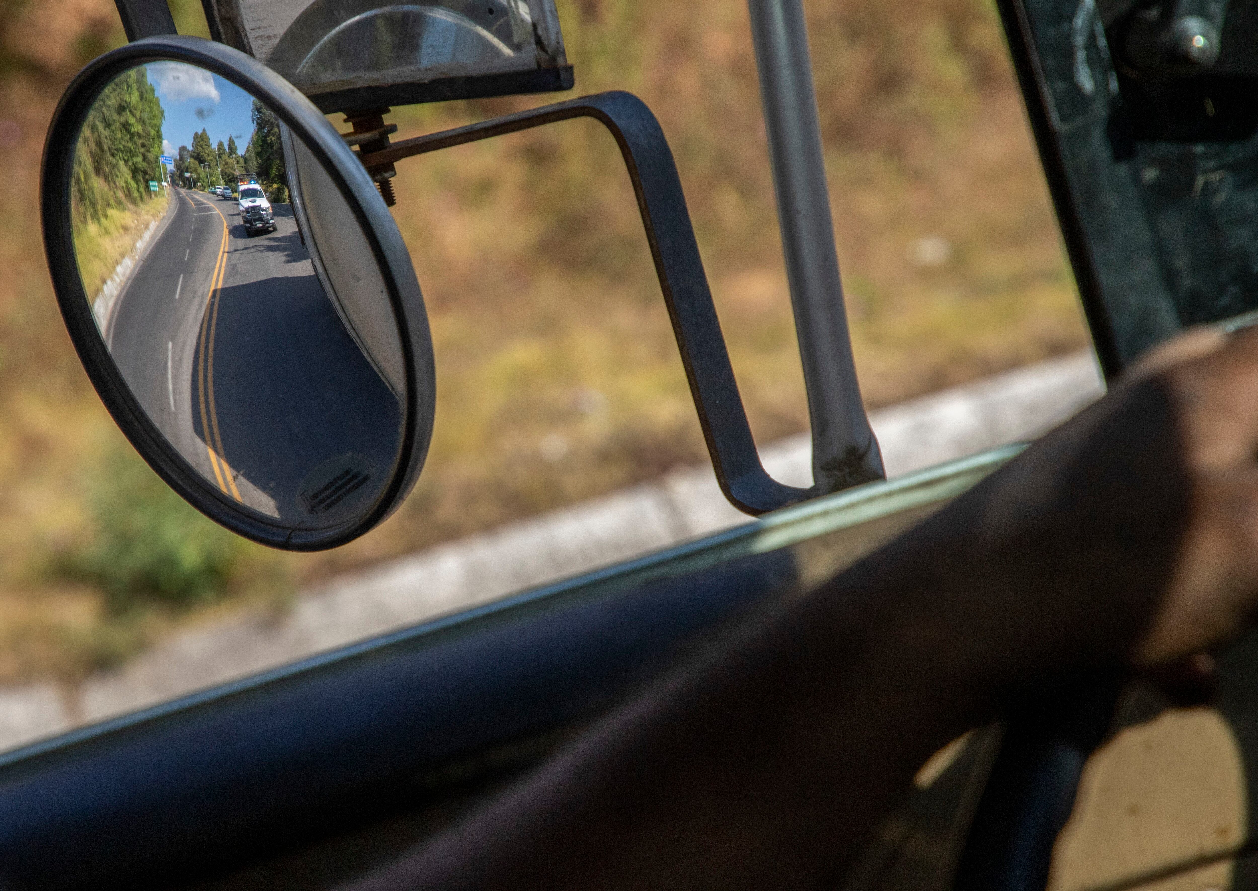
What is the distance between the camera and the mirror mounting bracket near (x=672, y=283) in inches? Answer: 22.5in
